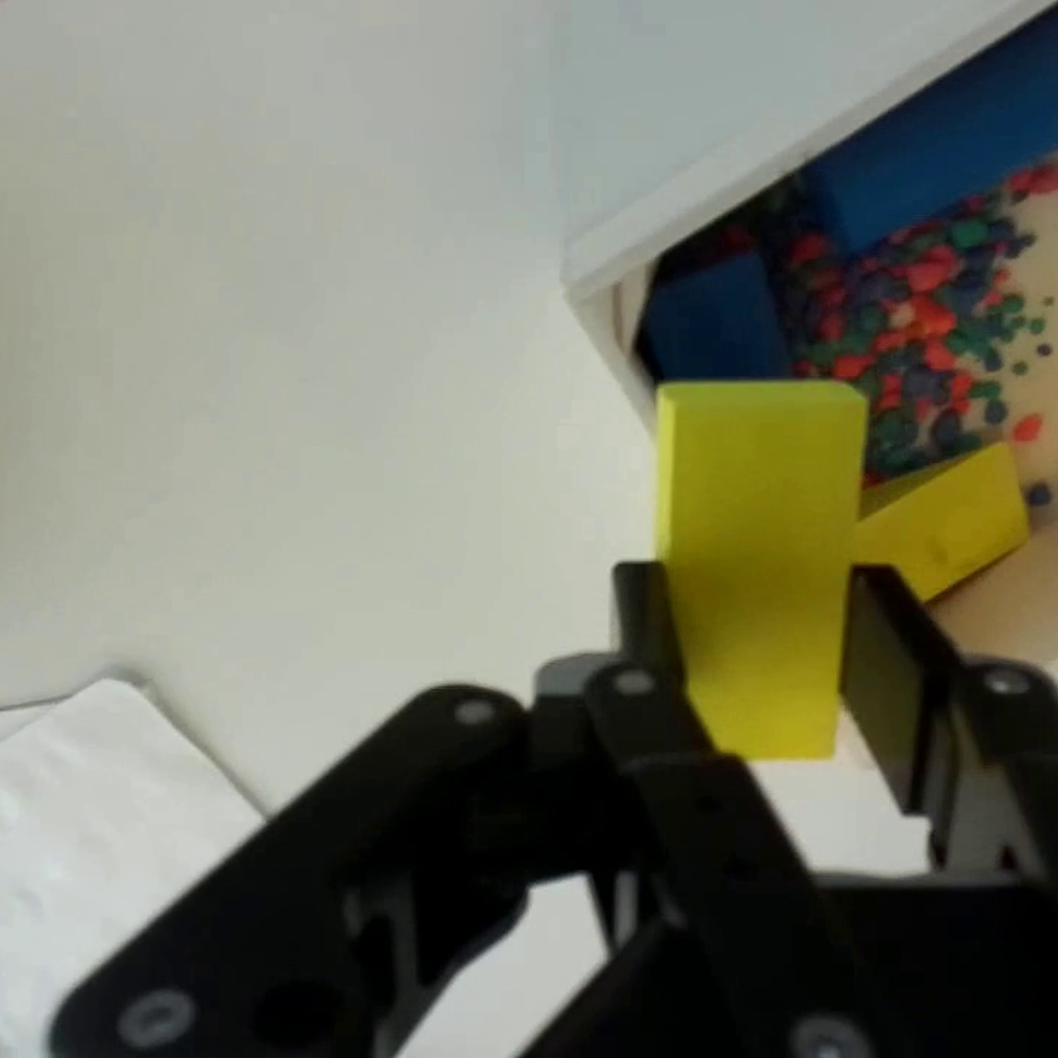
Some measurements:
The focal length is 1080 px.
**Question:** Against the larger blue block at <1027, 97>, is the yellow block at <760, 438> nearer to or farther from the camera? Reply closer or farther.
**Answer:** closer

**Question:** Does the yellow block at <760, 438> span less than 1.6 inches in width? Return a boolean.
**Answer:** true

**Question:** In this photo, would you say the larger blue block at <1027, 97> is down or up from the yellow block at <760, 438>?
**Answer:** up

**Question:** Taking the yellow block at <760, 438> as the fixed target, in which direction, right or left, must the larger blue block at <1027, 97> travel within the frame?
**Answer:** left

